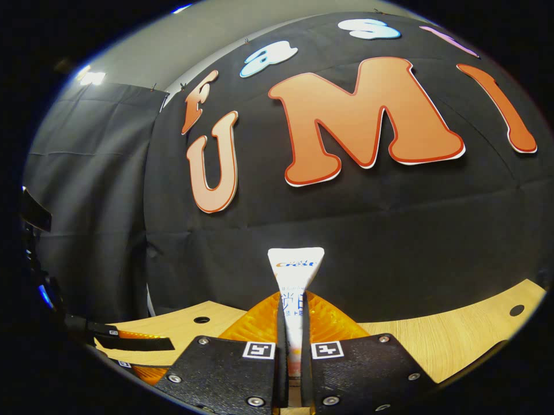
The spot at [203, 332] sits 0.355m from the camera.
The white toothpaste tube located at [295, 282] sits 0.134m from the camera.
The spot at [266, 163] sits 0.400m from the camera.
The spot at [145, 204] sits 0.669m from the camera.
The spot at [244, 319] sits 0.090m from the camera.
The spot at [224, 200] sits 0.491m from the camera.
